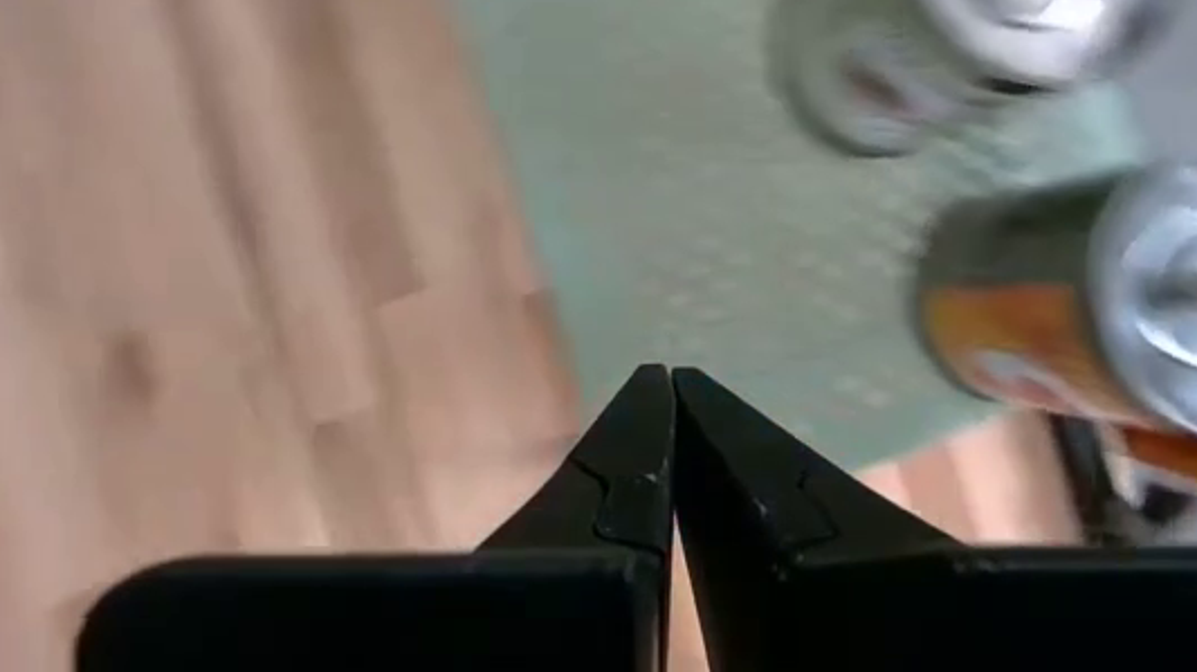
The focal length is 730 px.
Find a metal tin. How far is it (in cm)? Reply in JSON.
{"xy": [1115, 309], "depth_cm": 17.8}
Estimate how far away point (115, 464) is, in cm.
35.9
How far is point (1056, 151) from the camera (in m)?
0.271
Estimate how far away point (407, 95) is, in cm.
38.7
